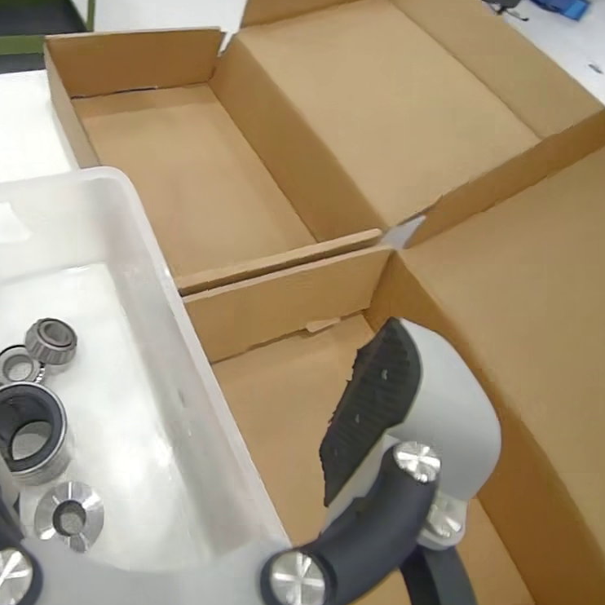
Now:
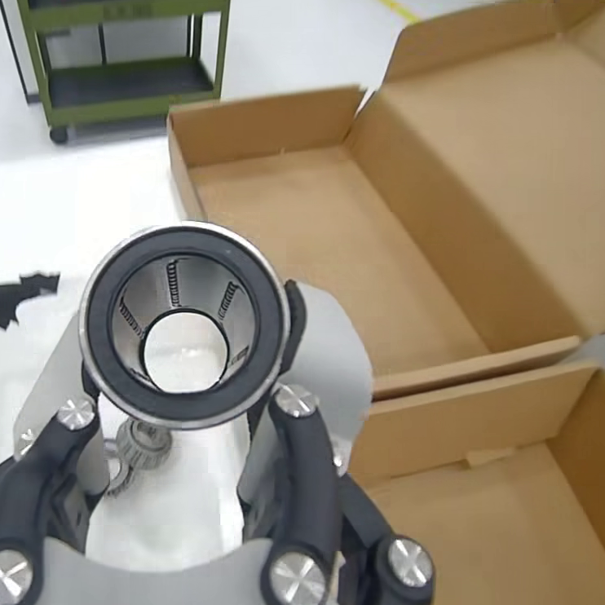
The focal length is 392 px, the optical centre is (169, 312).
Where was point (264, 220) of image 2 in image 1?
[142, 150]
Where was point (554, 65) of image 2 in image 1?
[375, 20]
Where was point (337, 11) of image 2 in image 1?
out of view
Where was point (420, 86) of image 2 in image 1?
[269, 32]
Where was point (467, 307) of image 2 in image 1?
[307, 219]
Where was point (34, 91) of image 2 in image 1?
out of view
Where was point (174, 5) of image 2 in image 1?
out of view
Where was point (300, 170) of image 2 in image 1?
[173, 106]
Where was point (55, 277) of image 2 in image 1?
out of view
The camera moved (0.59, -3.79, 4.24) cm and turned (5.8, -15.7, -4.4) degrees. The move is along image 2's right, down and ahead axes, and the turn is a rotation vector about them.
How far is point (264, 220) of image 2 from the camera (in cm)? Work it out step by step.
Match in image 1: (142, 150)
Lens distortion: small
Corrected for the turn = (142, 150) rotated by (-5.8, 15.7, 4.4) degrees = (261, 194)
Parallax in y = 194 − 220 = -26 px
Pixels from centre = 194 − 312 = -118 px
Depth = (focal length × move down − pixels from centre × move ahead) ÷ parallax = (392 × (-3.79) − (-118) × 4.24) ÷ (-26) = (-1485.68 − (-500.32)) ÷ (-26) = -985.36 ÷ (-26) = 37.9 cm
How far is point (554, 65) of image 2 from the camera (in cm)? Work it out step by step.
Match in image 1: (375, 20)
Lens distortion: too large to triangulate
Depth by eye ≈ 33.3 cm
